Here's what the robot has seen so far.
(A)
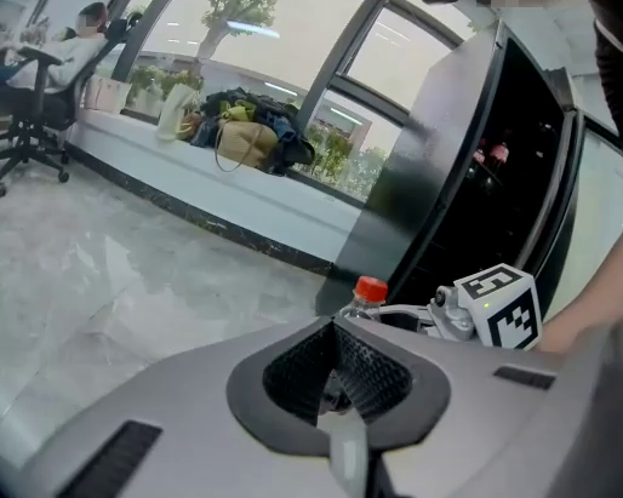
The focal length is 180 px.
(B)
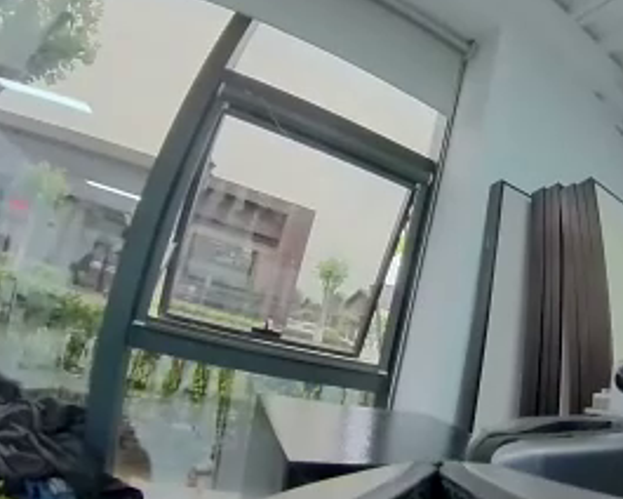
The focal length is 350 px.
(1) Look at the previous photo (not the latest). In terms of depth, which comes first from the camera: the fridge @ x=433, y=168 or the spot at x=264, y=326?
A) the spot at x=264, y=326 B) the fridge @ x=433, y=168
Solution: B
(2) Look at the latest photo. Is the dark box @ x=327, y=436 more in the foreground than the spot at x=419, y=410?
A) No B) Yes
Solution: B
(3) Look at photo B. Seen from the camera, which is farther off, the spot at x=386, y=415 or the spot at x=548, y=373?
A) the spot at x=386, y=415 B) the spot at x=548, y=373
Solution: B
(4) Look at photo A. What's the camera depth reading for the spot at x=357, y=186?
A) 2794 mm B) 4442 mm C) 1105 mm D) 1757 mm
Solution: C
